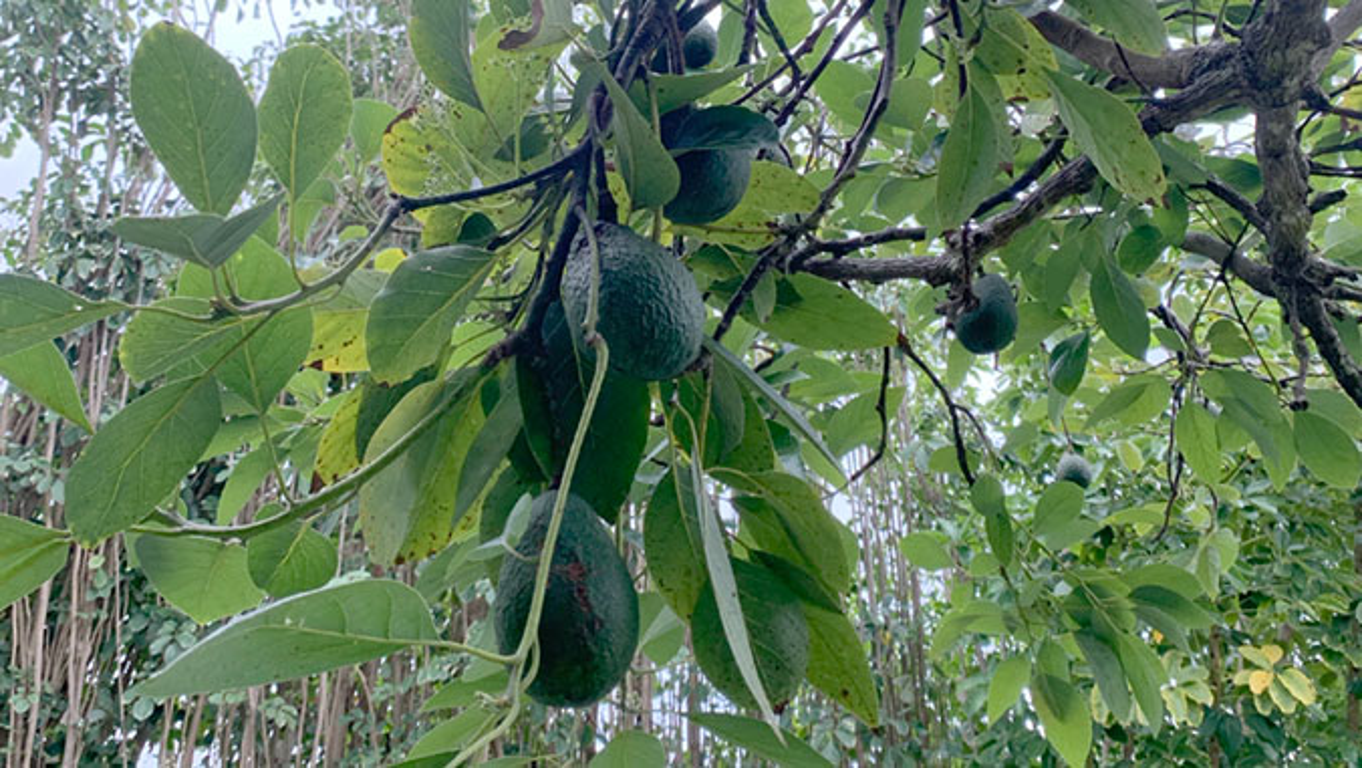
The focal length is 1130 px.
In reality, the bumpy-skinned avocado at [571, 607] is 3 inches wide.
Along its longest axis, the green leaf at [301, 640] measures 5 inches.
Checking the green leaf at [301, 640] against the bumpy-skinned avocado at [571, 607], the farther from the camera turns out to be the bumpy-skinned avocado.
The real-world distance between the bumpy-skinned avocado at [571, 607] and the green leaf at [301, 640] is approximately 5 inches.
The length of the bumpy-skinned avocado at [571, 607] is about 4 inches.
